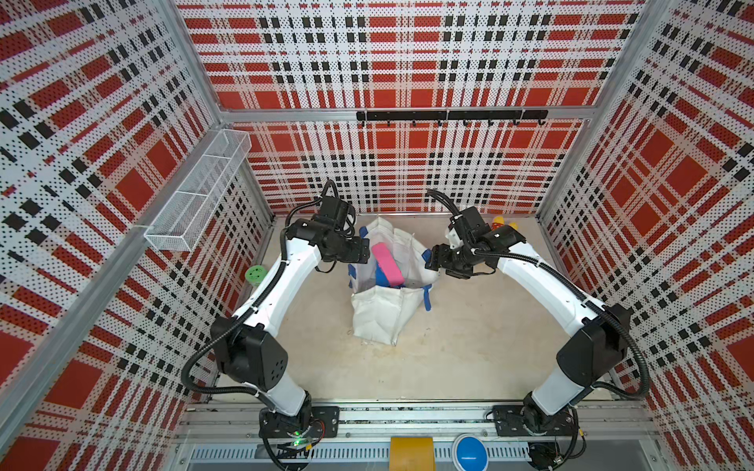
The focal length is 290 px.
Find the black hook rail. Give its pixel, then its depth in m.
(461, 117), 0.909 m
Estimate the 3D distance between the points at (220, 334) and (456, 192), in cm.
101.5
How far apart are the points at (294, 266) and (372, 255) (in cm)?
49.9
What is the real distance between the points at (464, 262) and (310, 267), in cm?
35.2
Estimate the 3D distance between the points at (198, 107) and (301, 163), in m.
0.343
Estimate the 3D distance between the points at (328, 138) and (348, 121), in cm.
9.7
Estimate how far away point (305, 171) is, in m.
1.111
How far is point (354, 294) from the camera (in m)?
0.726
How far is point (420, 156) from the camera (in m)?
1.073
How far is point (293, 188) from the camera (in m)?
1.177
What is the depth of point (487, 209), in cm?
126.5
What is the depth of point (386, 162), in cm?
108.6
